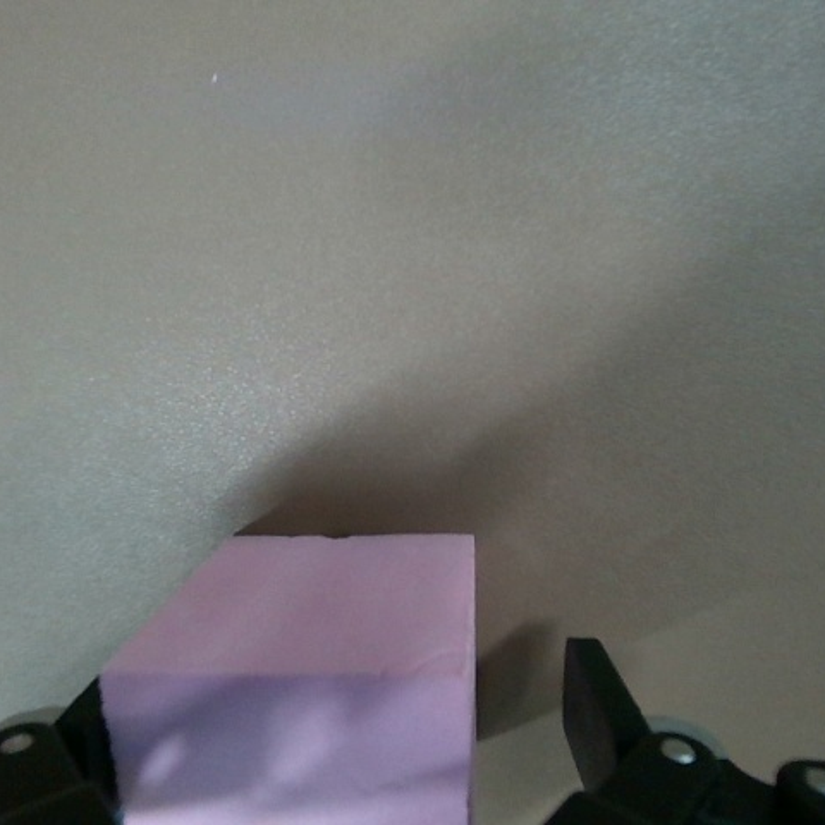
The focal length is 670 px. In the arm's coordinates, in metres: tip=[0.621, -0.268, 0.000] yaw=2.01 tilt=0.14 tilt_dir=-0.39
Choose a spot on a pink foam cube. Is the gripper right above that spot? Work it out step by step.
Pink foam cube: at (303, 690)
Where the gripper would land: (373, 655)
Gap right in the image ≈ -0.001 m
Gap up in the image ≈ 0.029 m (as if seen from straight overhead; perspective puts the point's pixel below the landing spot)
Image right, in the arm's axes = (cos(yaw), sin(yaw)) = (cos(2.01), sin(2.01)) = (-0.425, 0.905)
Image up, in the arm's axes = (-sin(yaw), cos(yaw)) = (-0.905, -0.425)
Move = gap right × image right + gap up × image up = -0.001 × (-0.425, 0.905) + 0.029 × (-0.905, -0.425) = (-0.026, -0.013) m
Target = tip + move = (0.621, -0.268) + (-0.026, -0.013) = (0.595, -0.281) m
Distance to move = √((-0.026)² + (-0.013)²) = 0.029 m
Lined up (within 0.02 m)? 0.029 ≥ 0.02, so no
